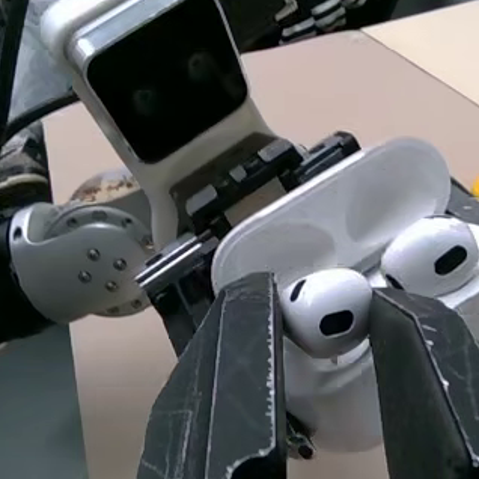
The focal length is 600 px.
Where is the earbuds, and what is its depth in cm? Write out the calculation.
Position in the image: (330, 309)
Endpoints: (326, 270), (326, 357)
Apparent span = 357 − 270 = 87 px
True span ≈ 1.6 cm
Depth = focal length × true span ÷ apparent span = 600 × 1.6 ÷ 87 = 11.0 cm
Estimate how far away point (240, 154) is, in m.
0.185
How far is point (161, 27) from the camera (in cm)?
14.7
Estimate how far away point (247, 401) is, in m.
0.064
